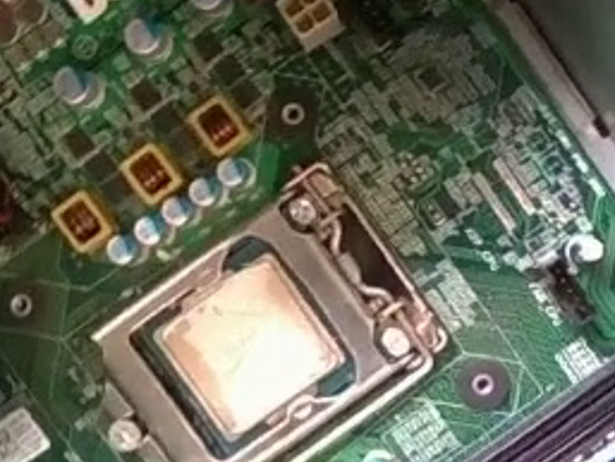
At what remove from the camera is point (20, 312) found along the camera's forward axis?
22.3 cm

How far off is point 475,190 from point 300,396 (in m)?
0.06

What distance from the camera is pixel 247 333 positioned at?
0.21m

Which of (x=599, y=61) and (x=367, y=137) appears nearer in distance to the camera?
(x=599, y=61)

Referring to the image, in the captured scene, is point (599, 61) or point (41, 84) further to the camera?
point (41, 84)

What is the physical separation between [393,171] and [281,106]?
2.9cm

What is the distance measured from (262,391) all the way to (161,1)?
0.09 m

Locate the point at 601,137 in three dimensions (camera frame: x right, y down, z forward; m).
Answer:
(0.070, -0.022, 0.220)

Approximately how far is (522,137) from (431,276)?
0.04 metres

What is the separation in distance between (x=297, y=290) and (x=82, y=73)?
2.60 inches

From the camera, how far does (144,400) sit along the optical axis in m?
0.21

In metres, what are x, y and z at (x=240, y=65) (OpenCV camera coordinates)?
(-0.014, -0.037, 0.219)

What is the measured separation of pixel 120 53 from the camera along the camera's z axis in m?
0.22

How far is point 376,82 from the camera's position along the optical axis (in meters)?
0.22

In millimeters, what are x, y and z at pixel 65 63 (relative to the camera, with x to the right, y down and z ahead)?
(-53, -37, 224)

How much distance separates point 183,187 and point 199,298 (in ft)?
0.08

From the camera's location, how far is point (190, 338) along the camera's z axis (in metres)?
0.21

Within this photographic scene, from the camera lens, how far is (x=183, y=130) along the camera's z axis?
22.1 centimetres

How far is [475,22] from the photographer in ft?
0.71

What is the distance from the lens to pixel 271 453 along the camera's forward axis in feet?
0.69
